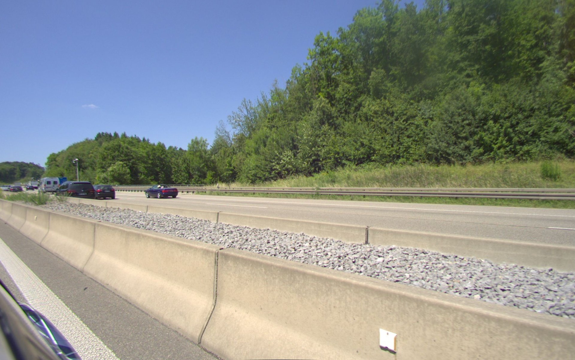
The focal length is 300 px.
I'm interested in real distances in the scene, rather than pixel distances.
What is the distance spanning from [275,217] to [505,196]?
518 inches

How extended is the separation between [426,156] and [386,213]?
52.0 feet

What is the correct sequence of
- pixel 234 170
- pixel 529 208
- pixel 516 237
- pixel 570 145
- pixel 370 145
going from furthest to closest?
1. pixel 234 170
2. pixel 370 145
3. pixel 570 145
4. pixel 529 208
5. pixel 516 237

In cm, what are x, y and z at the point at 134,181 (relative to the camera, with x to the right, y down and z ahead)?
(-3783, 57, 7585)

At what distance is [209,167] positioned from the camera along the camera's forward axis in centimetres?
5624

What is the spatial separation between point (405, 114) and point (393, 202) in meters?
12.7

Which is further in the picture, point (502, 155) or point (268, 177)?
point (268, 177)

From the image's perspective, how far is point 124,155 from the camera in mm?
75826

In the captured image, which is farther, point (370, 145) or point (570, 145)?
point (370, 145)

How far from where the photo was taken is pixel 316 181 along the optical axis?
1148 inches

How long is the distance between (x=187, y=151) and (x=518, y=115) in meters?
46.3

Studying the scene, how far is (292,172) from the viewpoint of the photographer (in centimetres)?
3558

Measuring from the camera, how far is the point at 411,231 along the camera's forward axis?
8363 millimetres

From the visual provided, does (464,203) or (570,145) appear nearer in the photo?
(464,203)

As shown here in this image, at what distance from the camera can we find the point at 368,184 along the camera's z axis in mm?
24567

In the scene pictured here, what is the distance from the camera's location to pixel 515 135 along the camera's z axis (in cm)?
2215

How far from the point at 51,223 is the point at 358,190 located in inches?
730

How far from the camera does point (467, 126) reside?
23334mm

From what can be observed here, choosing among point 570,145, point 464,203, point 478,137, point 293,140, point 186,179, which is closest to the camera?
point 464,203

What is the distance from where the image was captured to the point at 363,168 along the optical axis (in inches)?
1182

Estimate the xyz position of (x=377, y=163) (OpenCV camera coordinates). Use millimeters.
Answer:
(8951, -1449, 28213)

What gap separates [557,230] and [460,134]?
17.4 metres

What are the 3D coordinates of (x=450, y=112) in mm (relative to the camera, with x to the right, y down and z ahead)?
(13655, -5219, 24338)
